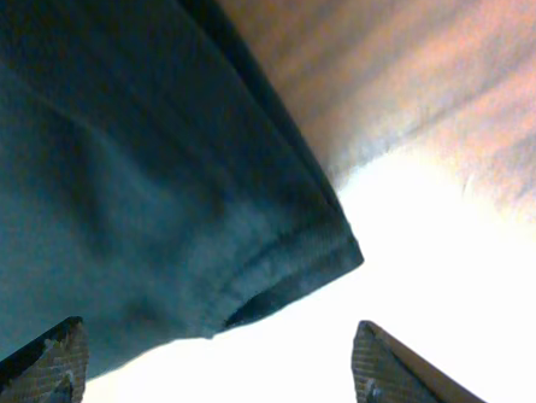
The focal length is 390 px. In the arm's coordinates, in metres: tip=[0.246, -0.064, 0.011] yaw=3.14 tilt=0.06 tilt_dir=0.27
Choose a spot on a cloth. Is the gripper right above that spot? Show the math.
Cloth: pixel (81, 174)
Going straight down, the gripper lands at: (224, 293)
Error right in the image ≈ -0.039 m
Error up in the image ≈ 0.035 m
Image right, in the arm's axes = (cos(yaw), sin(yaw)) = (cos(3.14), sin(3.14)) = (-1.000, 0.002)
Image up, in the arm's axes = (-sin(yaw), cos(yaw)) = (-0.002, -1.000)
Move = error right × image right + error up × image up = -0.039 × (-1.000, 0.002) + 0.035 × (-0.002, -1.000) = (0.039, -0.035) m
New position = tip + move = (0.246, -0.064) + (0.039, -0.035) = (0.285, -0.099) m
Distance to move = √(0.039² + (-0.035)²) = 0.052 m
Lined up (within 0.02 m)? 0.052 ≥ 0.02, so no
